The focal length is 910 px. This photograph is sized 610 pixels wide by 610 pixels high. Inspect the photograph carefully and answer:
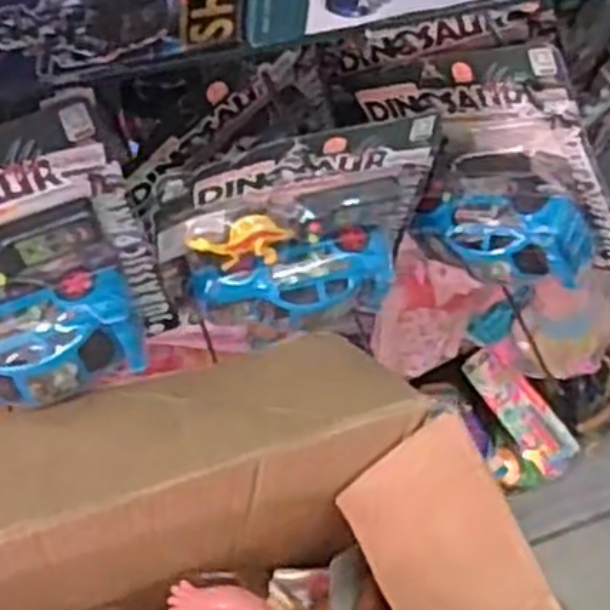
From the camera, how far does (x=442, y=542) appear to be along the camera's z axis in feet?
2.08

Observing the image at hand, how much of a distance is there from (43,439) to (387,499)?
24.4cm

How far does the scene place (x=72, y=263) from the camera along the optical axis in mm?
615

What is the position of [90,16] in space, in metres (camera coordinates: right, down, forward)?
(-0.096, -0.129, 0.395)

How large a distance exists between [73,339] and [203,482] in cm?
12.6

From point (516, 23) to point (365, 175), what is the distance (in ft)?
0.57

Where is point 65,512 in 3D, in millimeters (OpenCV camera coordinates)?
(-143, 123, 556)

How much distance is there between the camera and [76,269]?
61.5 centimetres

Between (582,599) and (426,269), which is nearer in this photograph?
(426,269)

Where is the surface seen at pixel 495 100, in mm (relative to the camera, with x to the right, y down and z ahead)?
(136, -147, 638)

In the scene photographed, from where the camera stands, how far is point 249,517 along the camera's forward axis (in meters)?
0.68

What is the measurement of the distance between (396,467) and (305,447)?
0.09 m

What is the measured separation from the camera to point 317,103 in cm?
68.9

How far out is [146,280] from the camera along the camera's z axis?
25.56 inches

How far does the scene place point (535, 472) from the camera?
4.852 ft

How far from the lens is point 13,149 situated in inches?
20.93

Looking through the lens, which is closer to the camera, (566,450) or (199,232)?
(199,232)

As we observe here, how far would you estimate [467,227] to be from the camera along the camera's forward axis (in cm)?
70.4

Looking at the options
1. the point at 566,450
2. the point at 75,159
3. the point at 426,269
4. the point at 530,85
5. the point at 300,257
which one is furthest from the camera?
the point at 566,450

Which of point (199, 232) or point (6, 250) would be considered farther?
point (199, 232)

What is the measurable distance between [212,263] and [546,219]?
24.9 cm

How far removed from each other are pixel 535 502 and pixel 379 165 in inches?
44.70

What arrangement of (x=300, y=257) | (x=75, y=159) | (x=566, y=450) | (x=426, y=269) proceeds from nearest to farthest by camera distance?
(x=75, y=159), (x=300, y=257), (x=426, y=269), (x=566, y=450)
